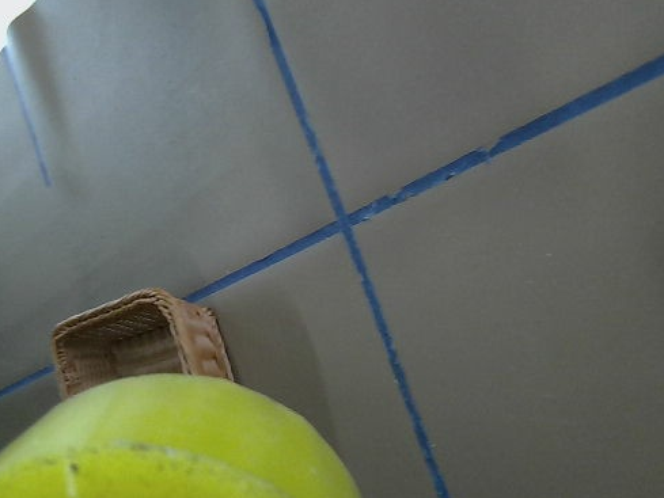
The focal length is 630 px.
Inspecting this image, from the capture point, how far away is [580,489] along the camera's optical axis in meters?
0.414

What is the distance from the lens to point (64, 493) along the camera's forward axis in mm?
99

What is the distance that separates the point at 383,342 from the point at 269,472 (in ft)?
1.295

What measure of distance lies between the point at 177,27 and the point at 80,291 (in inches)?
14.63

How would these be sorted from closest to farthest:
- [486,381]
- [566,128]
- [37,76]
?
[566,128] → [486,381] → [37,76]

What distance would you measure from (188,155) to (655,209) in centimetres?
42.5

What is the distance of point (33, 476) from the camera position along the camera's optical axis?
99 mm

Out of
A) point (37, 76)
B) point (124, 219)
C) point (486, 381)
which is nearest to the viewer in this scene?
point (486, 381)

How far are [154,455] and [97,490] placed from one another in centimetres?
1.0

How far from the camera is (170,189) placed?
2.146ft

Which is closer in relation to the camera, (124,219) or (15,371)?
(124,219)

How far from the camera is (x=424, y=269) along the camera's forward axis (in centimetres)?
47.0

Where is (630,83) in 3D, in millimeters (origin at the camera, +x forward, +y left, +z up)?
(372, -170, 94)

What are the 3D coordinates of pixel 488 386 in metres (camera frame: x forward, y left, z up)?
(0.449, -0.111, -0.097)

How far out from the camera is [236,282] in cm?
59.9

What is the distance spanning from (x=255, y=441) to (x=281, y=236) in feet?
1.458

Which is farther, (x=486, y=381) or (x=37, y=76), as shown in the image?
(x=37, y=76)

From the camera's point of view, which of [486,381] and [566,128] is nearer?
[566,128]

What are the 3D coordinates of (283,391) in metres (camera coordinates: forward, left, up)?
(0.576, 0.045, -0.132)

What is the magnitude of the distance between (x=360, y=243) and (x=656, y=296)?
213 mm

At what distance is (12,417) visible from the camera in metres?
0.923

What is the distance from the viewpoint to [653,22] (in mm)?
362

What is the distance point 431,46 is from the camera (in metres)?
0.448
